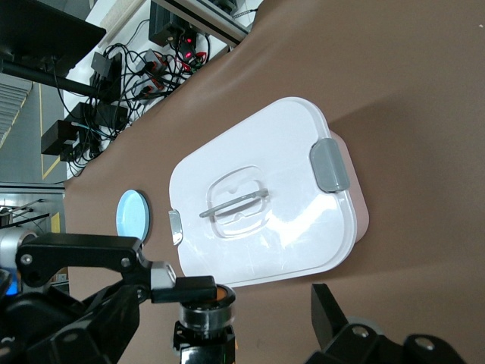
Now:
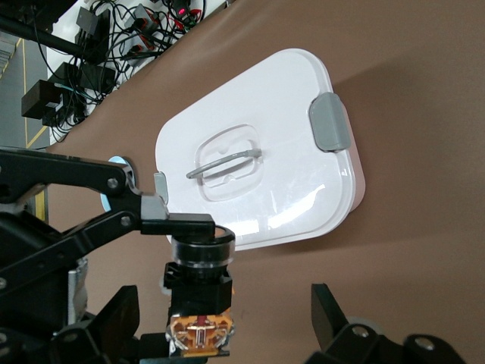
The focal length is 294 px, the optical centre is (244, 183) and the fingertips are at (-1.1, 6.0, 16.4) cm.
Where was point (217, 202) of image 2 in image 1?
[230, 238]
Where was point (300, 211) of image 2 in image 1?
[307, 248]
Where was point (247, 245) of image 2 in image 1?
[259, 279]
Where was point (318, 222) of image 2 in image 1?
[324, 258]
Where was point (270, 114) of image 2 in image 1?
[274, 157]
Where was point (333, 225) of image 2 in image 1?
[338, 260]
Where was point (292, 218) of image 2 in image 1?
[299, 254]
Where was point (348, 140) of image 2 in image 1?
[347, 181]
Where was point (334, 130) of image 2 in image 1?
[334, 173]
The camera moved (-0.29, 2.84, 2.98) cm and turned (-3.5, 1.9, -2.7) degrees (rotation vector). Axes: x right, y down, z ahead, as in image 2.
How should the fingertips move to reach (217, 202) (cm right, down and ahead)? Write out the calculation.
Same point in image 1: (230, 238)
Lens distortion: small
Corrected for the turn = (230, 238) rotated by (3.5, -1.9, 2.7) degrees = (218, 219)
Shift in y = 219 − 202 = 17 px
Pixels from centre = 219 − 183 = 36 px
Depth = (focal length × move down − pixels from centre × move ahead) ÷ shift = (294 × 2.84 − 36 × 2.98) ÷ 17 = (834.96 − 107.28) ÷ 17 = 727.68 ÷ 17 = 42.8 cm
Right of the camera = (x − centre x) × depth ÷ focal length = (217 − 244) × 42.8 ÷ 294 = -3.9 cm
Down from the camera = (y − centre y) × depth ÷ focal length = (202 − 183) × 42.8 ÷ 294 = 2.8 cm
From the fingertips = (right, down, depth) − fingertips = (-3.9, 2.8, 42.8) − (-1.1, 6.0, 16.4) = (-2.8, -3.2, 26.4) cm
Between the fingers? no
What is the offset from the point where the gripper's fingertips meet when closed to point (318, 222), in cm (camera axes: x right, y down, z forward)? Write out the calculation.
Same point in image 1: (324, 258)
Lens distortion: small
Corrected for the turn = (324, 258) rotated by (3.5, -1.9, 2.7) degrees = (309, 242)
Shift in y = 242 − 222 = 20 px
Pixels from centre = 242 − 183 = 59 px
Depth = (focal length × move down − pixels from centre × move ahead) ÷ shift = (294 × 2.84 − 59 × 2.98) ÷ 20 = (834.96 − 175.82) ÷ 20 = 659.14 ÷ 20 = 33.0 cm
Right of the camera = (x − centre x) × depth ÷ focal length = (318 − 244) × 33.0 ÷ 294 = 8.3 cm
Down from the camera = (y − centre y) × depth ÷ focal length = (222 − 183) × 33.0 ÷ 294 = 4.4 cm
From the fingertips = (right, down, depth) − fingertips = (8.3, 4.4, 33.0) − (-1.1, 6.0, 16.4) = (9.4, -1.6, 16.6) cm
Between the fingers? no
